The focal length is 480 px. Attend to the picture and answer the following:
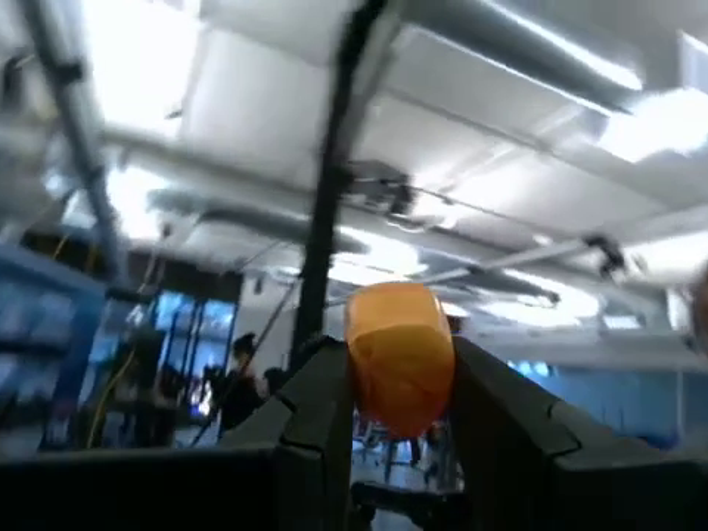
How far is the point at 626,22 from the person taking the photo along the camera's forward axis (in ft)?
6.262

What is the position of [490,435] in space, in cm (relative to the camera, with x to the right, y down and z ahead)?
(2.2, 2.8, 7.7)

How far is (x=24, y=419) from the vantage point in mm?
1117

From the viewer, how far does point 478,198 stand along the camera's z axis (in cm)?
339.1

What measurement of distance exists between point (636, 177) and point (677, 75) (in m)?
0.930

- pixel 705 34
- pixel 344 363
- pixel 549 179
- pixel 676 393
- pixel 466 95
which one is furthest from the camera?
pixel 676 393

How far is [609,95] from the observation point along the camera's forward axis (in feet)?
6.720

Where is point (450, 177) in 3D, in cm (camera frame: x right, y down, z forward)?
(64.8, -58.9, 320.9)

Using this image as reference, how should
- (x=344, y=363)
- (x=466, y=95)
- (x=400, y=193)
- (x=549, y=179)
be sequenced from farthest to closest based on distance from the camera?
(x=400, y=193) > (x=549, y=179) > (x=466, y=95) > (x=344, y=363)

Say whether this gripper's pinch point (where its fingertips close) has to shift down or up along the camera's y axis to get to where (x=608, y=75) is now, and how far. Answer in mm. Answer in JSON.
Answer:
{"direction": "up", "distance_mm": 801}

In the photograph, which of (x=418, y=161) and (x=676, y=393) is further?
(x=676, y=393)

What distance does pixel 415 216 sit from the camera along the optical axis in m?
3.697

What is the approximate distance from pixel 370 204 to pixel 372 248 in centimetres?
59.1

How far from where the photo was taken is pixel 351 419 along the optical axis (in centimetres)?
8.3

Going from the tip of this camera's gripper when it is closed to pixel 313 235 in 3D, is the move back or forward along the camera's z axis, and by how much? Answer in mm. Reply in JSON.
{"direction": "forward", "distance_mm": 564}

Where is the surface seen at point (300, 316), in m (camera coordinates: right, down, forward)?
(-0.072, 0.069, 0.644)

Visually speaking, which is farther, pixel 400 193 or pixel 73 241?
pixel 73 241

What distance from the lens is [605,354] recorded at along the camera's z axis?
402.4 cm

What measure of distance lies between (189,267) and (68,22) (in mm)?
2982

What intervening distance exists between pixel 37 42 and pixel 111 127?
1.787 metres

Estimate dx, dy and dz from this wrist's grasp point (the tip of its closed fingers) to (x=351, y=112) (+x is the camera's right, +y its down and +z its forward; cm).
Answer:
(-1.4, -24.6, 59.8)

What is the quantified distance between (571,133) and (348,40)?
7.567 ft

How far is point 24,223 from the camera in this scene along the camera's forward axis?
3.848m

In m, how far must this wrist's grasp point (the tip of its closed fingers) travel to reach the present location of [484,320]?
4.554

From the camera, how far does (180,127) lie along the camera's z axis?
3044 mm

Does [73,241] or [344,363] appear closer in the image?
[344,363]

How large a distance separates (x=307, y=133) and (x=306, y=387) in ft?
9.942
